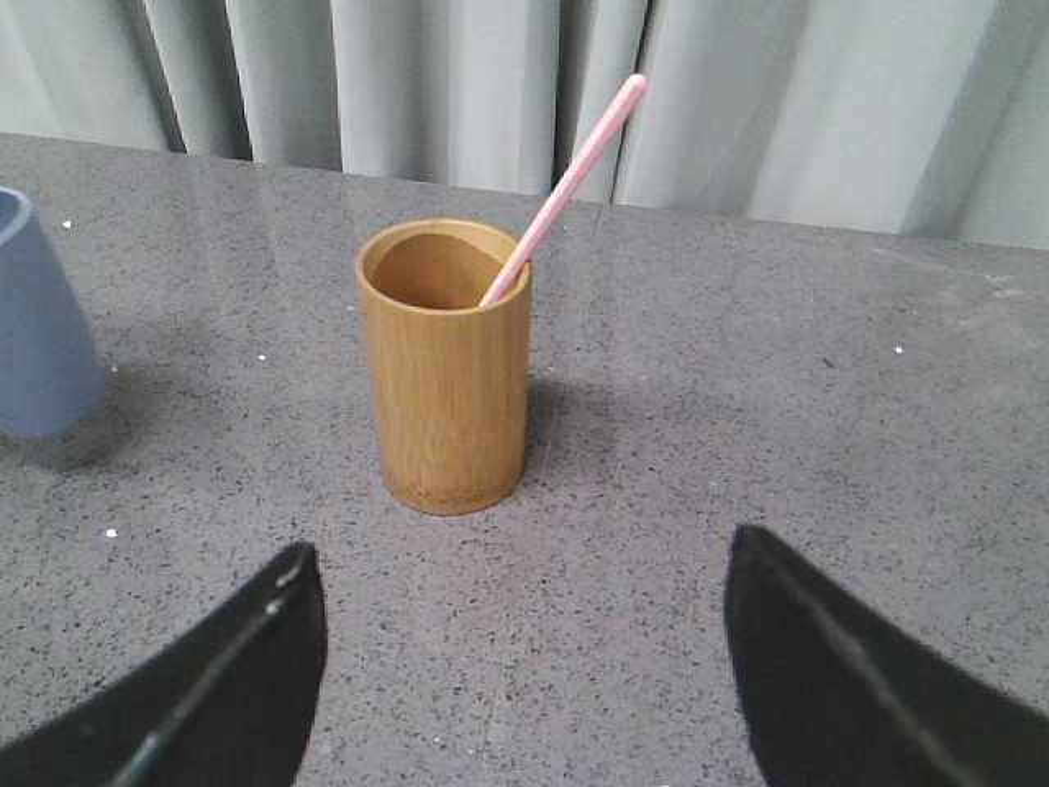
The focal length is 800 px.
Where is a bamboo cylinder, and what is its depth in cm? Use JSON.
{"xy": [446, 359], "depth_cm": 34.4}
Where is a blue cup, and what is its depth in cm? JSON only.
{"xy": [53, 377], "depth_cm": 41.9}
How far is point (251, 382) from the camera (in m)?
0.492
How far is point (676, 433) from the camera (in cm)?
47.2
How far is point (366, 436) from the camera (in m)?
0.458
